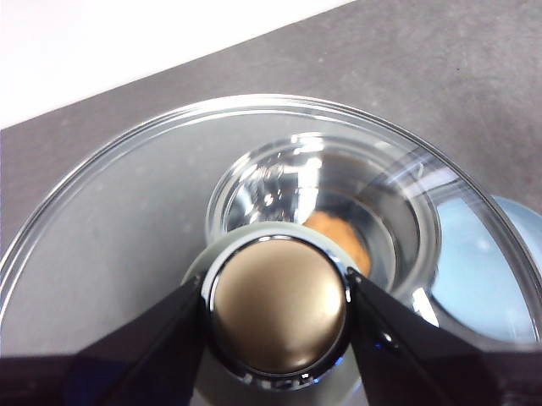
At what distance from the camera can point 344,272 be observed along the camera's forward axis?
11.5 cm

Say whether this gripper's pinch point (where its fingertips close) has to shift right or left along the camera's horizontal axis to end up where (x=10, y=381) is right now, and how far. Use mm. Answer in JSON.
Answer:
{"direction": "left", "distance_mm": 37}

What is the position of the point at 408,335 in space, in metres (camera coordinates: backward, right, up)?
(-0.086, 0.029, -0.029)

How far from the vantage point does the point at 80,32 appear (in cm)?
61.1

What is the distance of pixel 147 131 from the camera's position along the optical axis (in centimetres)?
20.0

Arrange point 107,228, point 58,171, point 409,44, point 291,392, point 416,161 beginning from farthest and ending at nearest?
1. point 409,44
2. point 58,171
3. point 107,228
4. point 416,161
5. point 291,392

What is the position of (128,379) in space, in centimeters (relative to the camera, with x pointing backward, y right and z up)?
(-7.1, -2.7, -3.2)

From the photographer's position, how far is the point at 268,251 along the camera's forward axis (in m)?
0.112

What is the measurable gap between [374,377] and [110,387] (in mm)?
64

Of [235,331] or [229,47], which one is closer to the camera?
[235,331]

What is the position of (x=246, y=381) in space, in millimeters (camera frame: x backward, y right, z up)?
(-104, -8, -48)

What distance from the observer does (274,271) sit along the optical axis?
0.109 meters

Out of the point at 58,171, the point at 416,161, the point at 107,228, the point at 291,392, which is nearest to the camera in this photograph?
the point at 291,392

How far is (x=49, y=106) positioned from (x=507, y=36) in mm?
881

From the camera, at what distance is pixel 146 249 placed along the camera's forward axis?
518mm

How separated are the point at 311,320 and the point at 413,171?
0.138m

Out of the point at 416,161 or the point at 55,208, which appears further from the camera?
the point at 416,161

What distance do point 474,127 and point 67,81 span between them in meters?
0.690

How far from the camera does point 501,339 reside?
43.7 cm

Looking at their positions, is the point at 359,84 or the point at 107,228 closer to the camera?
the point at 107,228

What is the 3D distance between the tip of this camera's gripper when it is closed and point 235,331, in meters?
0.032

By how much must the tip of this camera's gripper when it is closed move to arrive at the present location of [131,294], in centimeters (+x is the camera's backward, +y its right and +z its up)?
(-35.2, -18.3, -8.8)

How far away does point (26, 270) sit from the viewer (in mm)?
173

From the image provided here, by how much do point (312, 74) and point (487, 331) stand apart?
51.0cm

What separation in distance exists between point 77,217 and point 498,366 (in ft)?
2.045

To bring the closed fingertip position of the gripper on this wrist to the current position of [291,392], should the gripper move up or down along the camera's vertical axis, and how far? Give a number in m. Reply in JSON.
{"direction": "down", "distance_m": 0.032}

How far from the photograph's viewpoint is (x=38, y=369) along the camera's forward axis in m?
0.055
